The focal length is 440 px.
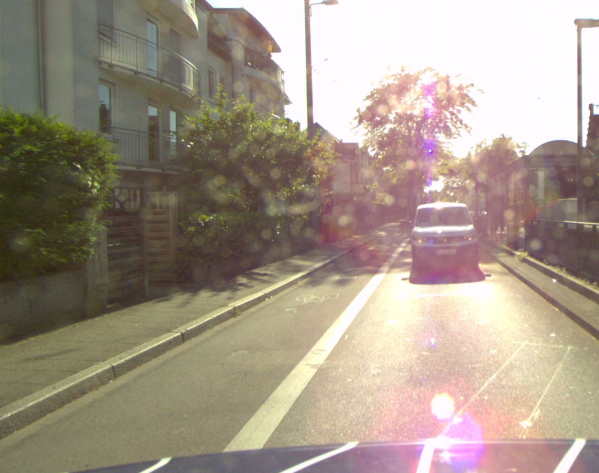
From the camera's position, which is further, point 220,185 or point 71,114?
point 220,185

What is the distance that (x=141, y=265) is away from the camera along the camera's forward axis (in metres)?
8.41

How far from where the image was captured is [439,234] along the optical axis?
11.3 meters

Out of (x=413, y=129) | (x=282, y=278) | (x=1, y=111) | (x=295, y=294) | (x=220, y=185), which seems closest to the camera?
(x=295, y=294)

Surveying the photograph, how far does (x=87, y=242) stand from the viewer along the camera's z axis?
23.0 ft

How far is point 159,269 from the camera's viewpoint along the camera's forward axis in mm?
10098

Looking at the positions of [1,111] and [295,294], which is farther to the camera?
[1,111]

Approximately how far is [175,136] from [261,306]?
33.0ft

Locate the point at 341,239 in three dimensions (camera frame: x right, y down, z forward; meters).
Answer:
(2.44, 0.17, 23.88)

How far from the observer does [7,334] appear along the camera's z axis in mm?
6142

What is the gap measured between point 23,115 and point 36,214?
7.93m

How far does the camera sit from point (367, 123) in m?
46.6

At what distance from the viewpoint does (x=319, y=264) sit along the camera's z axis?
14289mm

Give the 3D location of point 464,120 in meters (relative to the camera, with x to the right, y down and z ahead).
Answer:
(15.95, -11.25, 39.90)

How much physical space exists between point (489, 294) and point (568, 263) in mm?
1626

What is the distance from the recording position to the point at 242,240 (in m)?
11.8

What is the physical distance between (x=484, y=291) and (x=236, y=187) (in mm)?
8786

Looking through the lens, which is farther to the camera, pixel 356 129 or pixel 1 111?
pixel 356 129

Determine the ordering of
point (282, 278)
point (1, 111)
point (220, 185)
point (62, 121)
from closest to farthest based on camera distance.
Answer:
point (282, 278)
point (1, 111)
point (62, 121)
point (220, 185)

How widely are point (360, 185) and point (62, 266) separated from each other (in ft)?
175

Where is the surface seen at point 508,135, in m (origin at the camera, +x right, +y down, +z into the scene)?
(30.17, -14.69, 58.04)

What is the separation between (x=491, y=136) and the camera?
62.8 m

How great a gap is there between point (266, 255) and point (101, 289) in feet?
21.2
